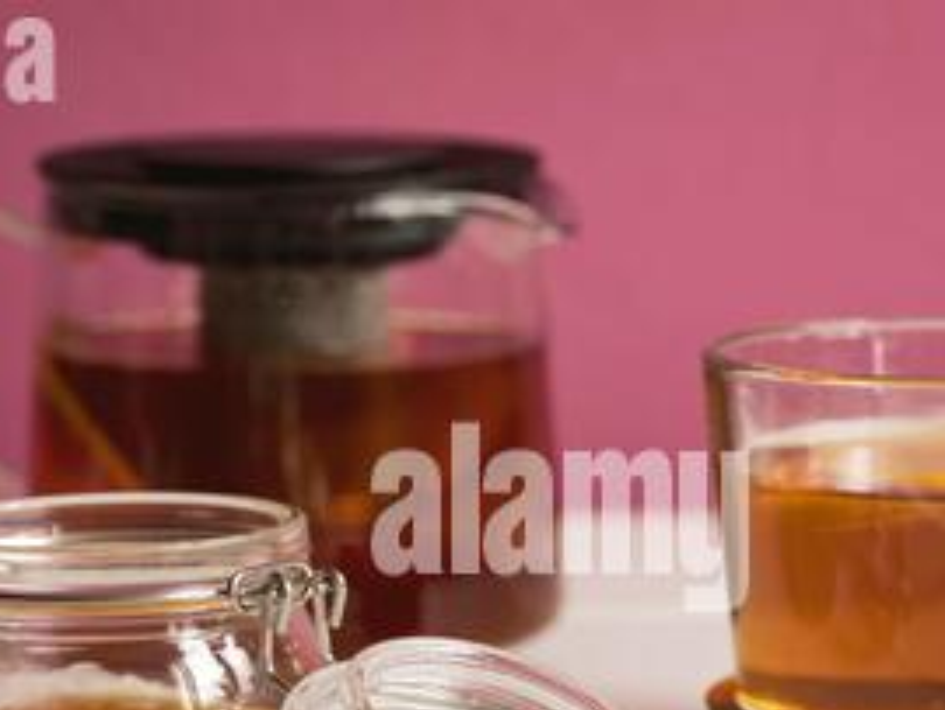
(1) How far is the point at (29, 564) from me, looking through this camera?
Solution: I'd say 34.9 inches.
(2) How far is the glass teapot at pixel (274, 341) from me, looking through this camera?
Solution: I'd say 42.4 inches.
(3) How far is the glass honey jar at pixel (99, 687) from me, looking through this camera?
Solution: I'd say 35.3 inches.
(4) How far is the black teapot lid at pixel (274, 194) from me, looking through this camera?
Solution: I'd say 42.3 inches.
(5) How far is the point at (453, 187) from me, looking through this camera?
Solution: I'd say 43.3 inches.
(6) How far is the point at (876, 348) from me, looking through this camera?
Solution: I'd say 39.3 inches.
